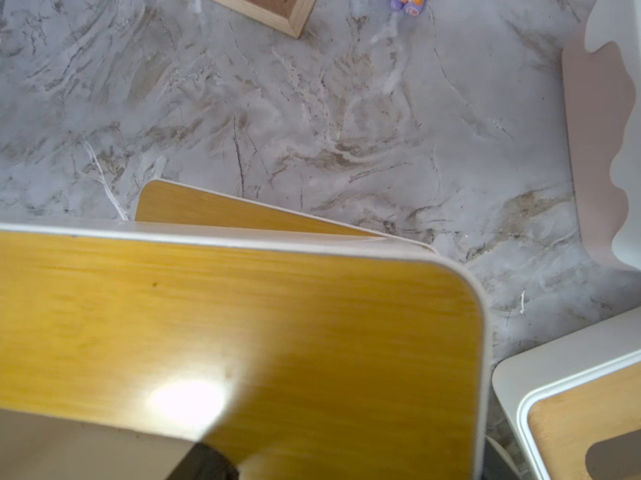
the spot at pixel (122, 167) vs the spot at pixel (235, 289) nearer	spot at pixel (235, 289)
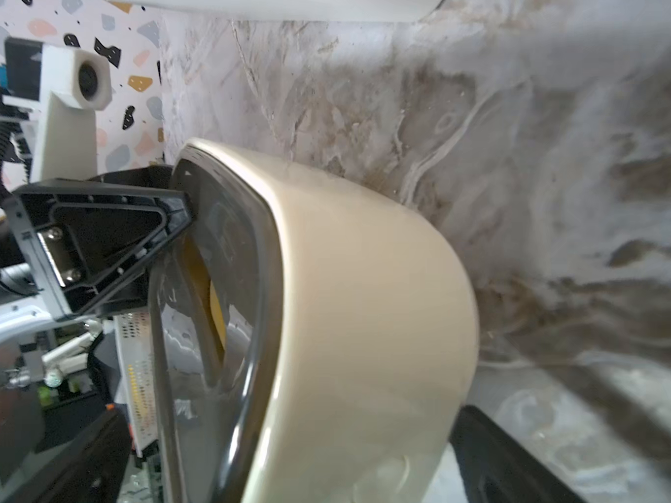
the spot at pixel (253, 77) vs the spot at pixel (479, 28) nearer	spot at pixel (479, 28)
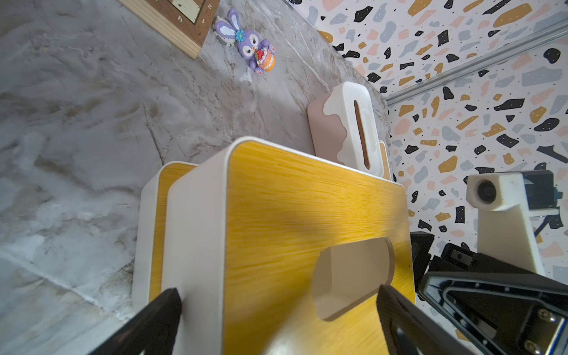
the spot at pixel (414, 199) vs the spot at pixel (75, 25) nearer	spot at pixel (75, 25)
